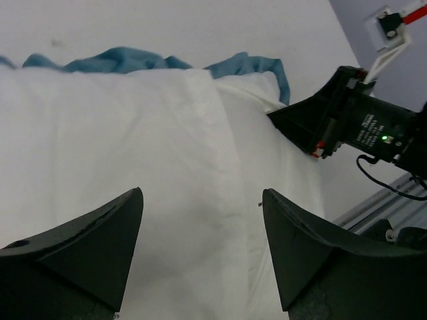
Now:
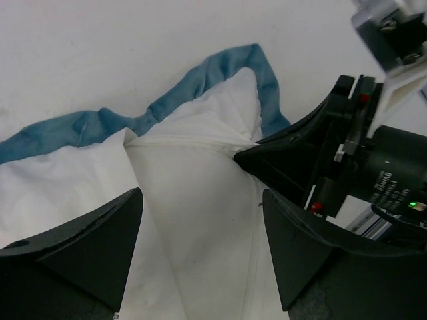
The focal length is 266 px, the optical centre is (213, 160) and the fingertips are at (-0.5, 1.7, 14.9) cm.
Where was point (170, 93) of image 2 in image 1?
[220, 63]
